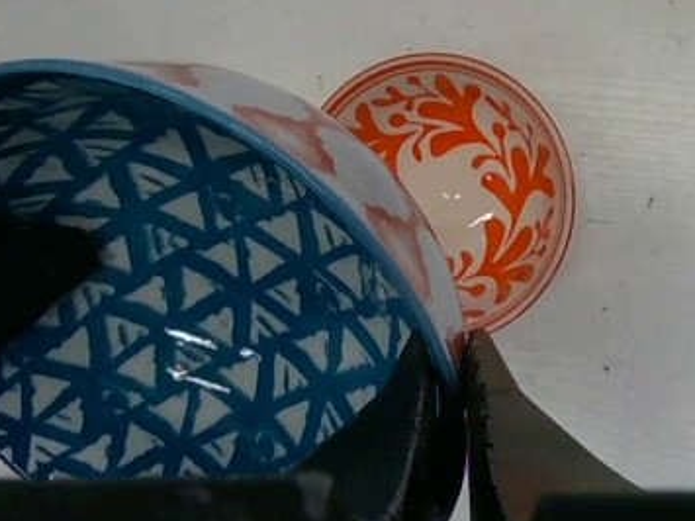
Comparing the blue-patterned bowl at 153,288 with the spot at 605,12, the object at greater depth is the spot at 605,12.
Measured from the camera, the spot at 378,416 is ten centimetres away.
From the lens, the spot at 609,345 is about thirty-three centimetres away.
